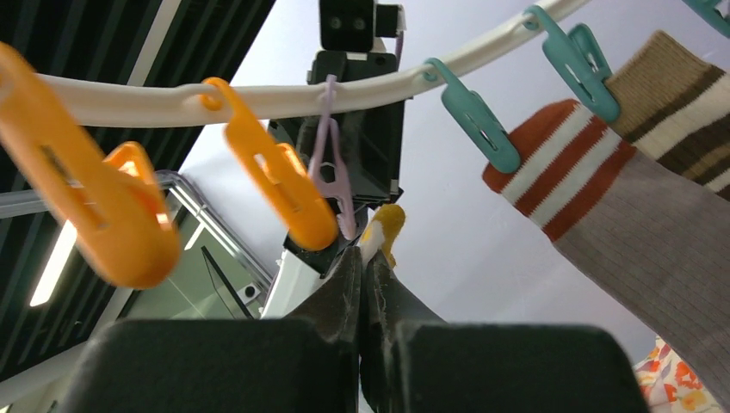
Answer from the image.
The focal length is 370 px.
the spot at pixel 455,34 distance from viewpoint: 62.1 cm
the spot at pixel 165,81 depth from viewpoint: 213.9 cm
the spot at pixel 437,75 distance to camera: 22.1 cm
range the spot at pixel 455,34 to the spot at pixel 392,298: 63.3 cm
